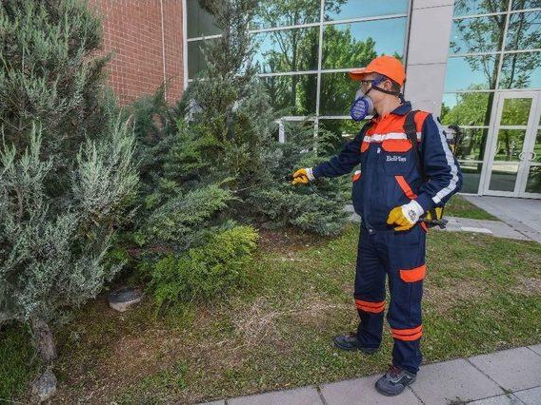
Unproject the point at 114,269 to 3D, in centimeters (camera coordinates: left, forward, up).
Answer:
(111, 228, -48)

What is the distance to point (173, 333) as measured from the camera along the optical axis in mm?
2750

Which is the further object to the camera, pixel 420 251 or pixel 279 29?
pixel 279 29

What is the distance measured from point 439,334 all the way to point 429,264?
1647 millimetres

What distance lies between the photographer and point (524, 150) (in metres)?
8.76

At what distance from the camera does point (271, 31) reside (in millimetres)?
9001

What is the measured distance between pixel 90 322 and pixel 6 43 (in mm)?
2192

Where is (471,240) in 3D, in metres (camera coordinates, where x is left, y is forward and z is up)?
(-3.26, 5.44, -0.61)

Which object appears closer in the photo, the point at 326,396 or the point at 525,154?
the point at 326,396

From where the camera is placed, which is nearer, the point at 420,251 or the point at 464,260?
the point at 420,251

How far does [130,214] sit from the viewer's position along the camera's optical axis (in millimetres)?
2444

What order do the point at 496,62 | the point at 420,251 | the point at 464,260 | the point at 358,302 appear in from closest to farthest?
the point at 420,251 < the point at 358,302 < the point at 464,260 < the point at 496,62

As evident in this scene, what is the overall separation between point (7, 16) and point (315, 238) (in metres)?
4.29

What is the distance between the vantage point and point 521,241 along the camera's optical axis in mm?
5462

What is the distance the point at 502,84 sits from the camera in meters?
8.65

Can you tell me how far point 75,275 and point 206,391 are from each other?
1.16 m

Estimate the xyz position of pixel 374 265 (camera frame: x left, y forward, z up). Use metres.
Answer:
(-0.77, 2.45, -0.47)

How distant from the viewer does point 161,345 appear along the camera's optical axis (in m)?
2.60

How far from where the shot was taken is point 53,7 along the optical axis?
1.95 m

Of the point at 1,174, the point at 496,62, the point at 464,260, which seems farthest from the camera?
the point at 496,62

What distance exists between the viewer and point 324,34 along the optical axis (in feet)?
28.1

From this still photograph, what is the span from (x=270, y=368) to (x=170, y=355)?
0.78 m

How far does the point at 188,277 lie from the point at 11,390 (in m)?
1.41
